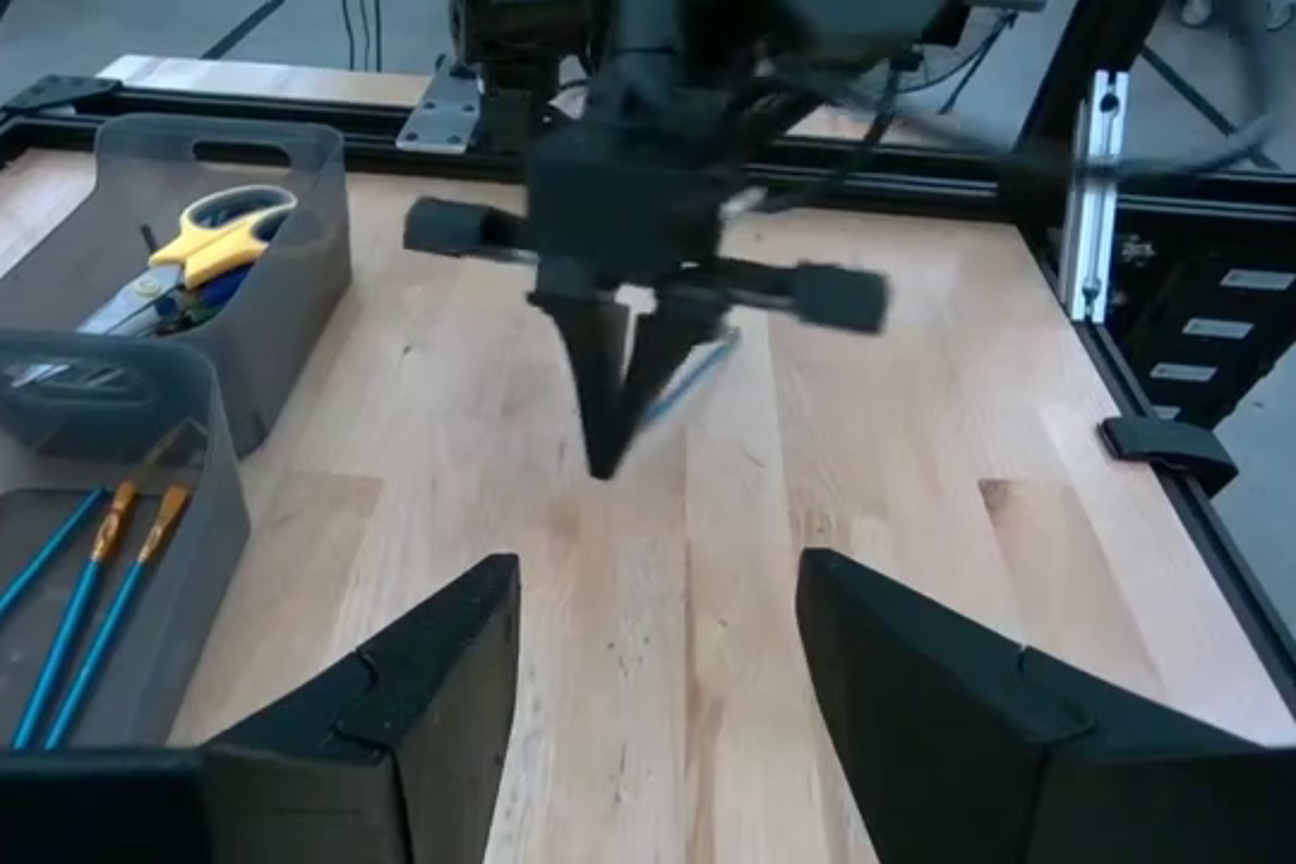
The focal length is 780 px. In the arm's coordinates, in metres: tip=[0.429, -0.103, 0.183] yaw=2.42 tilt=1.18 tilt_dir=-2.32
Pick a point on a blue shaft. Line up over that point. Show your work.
Blue shaft: pixel (51, 550)
Spot straight below the gripper: below the image
Gap right in the image: about -0.221 m
Gap up in the image: about 0.137 m
Image right, in the arm's axes = (cos(yaw), sin(yaw)) = (cos(2.42), sin(2.42)) = (-0.751, 0.661)
Image up, in the arm's axes = (-sin(yaw), cos(yaw)) = (-0.661, -0.751)
Move = gap right * image right + gap up * image up = -0.221 * (-0.751, 0.661) + 0.137 * (-0.661, -0.751) = (0.075, -0.249) m
New position = tip + move = (0.429, -0.103) + (0.075, -0.249) = (0.504, -0.352) m
Distance to move = sqrt(0.075^2 + (-0.249)^2) = 0.260 m
Lined up already (within 0.02 m)? 0.260 >= 0.02, so no
